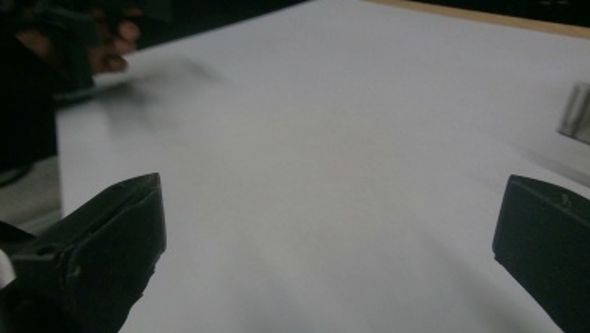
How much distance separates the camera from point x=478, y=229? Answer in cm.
18.2 centimetres
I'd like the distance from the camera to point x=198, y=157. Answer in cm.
27.3 centimetres
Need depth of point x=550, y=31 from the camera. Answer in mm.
378 millimetres
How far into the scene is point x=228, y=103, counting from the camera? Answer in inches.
13.6 inches
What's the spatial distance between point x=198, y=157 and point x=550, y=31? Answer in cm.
40.5 centimetres
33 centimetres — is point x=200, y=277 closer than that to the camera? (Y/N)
Y
